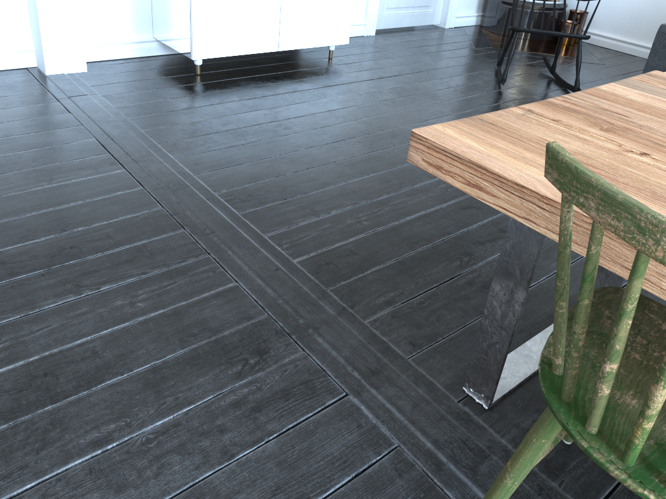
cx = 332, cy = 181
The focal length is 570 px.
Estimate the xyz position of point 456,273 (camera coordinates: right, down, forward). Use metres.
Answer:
(0.41, 0.30, 1.89)

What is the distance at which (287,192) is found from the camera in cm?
227

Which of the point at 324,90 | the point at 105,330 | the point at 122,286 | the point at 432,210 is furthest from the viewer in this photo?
the point at 324,90

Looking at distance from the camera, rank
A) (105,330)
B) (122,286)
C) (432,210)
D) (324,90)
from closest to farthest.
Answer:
1. (105,330)
2. (122,286)
3. (432,210)
4. (324,90)

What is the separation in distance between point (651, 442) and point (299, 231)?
1.36 metres

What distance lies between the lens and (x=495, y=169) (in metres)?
0.91

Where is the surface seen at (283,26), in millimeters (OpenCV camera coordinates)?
(-312, -985, 3637)

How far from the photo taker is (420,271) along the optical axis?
6.17 feet

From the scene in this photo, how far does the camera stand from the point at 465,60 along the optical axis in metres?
4.45

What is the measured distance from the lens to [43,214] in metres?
1.96

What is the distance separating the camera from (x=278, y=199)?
2214mm

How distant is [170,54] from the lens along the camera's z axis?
3812 millimetres

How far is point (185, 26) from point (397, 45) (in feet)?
6.33

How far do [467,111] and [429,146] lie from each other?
2.47 m

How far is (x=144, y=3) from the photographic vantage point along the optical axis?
3.58 meters

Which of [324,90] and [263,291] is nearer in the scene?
[263,291]

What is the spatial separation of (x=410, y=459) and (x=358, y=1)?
4.01 m

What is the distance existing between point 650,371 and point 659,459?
0.59 ft

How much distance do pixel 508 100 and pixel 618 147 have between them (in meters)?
2.67

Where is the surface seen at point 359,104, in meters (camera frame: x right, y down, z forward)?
(0.15, -0.44, 3.29)

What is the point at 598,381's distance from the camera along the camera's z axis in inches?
29.9

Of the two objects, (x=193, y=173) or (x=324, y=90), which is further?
(x=324, y=90)

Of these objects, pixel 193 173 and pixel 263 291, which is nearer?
pixel 263 291
